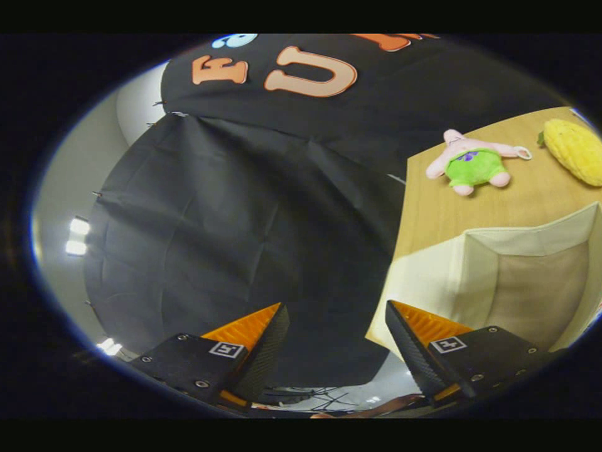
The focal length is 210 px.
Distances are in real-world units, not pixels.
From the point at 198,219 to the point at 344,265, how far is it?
751 millimetres

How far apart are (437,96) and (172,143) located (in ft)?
3.471

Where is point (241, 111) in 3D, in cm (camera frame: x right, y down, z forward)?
(-28.1, -57.1, 74.7)

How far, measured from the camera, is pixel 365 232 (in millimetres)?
1111

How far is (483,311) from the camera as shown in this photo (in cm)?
19.2

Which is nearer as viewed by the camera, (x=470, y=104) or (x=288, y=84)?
(x=470, y=104)

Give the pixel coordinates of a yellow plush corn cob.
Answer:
(577, 152)

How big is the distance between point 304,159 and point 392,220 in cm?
61.8

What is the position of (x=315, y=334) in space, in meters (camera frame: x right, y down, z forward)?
(0.053, 0.623, 0.905)

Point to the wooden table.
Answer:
(529, 189)

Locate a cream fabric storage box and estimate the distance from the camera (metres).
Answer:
(485, 276), 0.200 metres

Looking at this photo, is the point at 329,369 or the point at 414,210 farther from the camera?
the point at 329,369

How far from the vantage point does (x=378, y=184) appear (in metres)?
1.035

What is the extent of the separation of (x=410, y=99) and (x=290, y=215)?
74.3cm

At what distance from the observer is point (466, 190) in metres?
0.311

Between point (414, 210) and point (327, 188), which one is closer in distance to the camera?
point (414, 210)

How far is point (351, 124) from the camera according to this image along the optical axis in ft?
2.347

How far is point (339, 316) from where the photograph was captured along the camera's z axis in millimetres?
965

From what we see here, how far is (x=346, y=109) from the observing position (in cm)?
62.9

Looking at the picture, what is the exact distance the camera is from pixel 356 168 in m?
0.990
